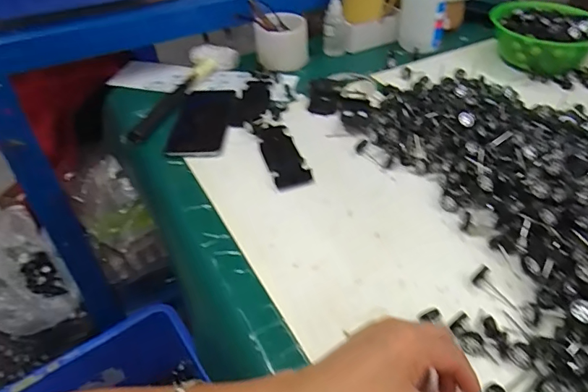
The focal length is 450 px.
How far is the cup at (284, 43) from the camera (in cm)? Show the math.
Opposite edges: (280, 12), (281, 72)
Actual size ≈ 10.5 cm
Size in the image = √((281 − 280)² + (72 − 12)²) = 60 px
Distance from the camera = focal length × actual size ÷ size in the image = 450 × 10.5 ÷ 60 = 78.8 cm
